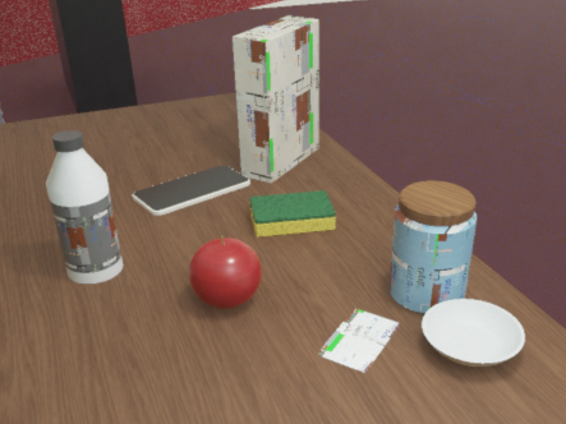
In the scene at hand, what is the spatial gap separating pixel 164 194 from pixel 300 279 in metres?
0.284

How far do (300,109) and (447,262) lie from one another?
0.439 meters

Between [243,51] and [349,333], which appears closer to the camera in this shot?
[349,333]

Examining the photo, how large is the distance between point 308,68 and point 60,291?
49.7 centimetres

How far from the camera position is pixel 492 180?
2.425 meters

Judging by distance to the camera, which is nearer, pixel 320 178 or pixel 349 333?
pixel 349 333

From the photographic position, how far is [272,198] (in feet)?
2.866

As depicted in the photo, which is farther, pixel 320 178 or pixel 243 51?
pixel 320 178

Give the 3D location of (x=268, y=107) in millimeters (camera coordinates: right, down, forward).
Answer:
(-20, -148, 918)

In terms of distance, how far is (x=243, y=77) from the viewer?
3.007 feet

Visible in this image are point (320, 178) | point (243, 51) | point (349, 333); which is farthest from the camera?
point (320, 178)

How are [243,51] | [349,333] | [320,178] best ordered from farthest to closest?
1. [320,178]
2. [243,51]
3. [349,333]

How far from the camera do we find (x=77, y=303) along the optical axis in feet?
2.360

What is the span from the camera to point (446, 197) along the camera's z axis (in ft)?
2.136

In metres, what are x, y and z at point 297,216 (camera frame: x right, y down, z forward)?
(0.018, 0.006, 0.828)

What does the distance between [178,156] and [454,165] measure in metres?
1.720

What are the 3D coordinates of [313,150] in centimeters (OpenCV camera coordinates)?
(5.1, -10.3, 107.2)

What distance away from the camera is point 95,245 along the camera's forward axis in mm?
732

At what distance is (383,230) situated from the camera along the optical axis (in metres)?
0.842

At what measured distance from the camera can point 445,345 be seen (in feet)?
2.066

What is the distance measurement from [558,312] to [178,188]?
1220 mm

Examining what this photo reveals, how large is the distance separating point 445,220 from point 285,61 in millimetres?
410

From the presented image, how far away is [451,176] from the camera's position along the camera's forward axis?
96.95 inches
